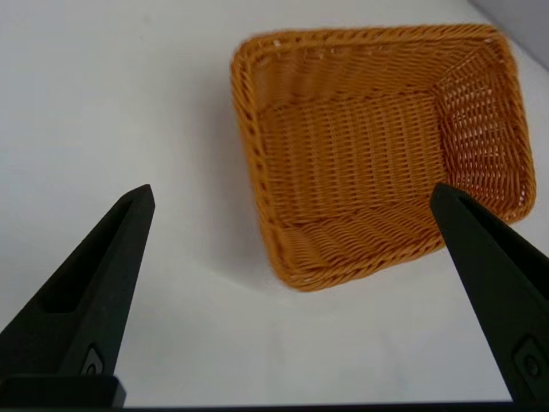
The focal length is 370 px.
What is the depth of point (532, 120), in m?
0.503
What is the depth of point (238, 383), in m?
0.349
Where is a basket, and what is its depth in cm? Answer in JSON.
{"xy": [381, 113], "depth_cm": 39.2}
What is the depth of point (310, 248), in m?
0.321
